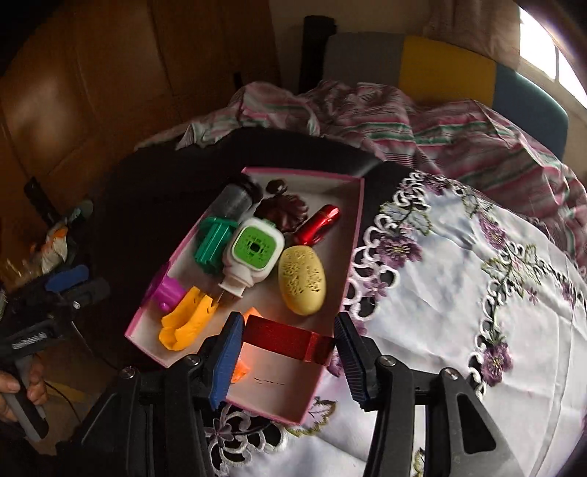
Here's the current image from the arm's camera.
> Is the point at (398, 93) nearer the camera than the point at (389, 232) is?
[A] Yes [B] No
[B] No
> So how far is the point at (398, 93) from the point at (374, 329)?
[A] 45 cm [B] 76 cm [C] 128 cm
[B] 76 cm
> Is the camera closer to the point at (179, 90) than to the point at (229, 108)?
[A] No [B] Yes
[A] No
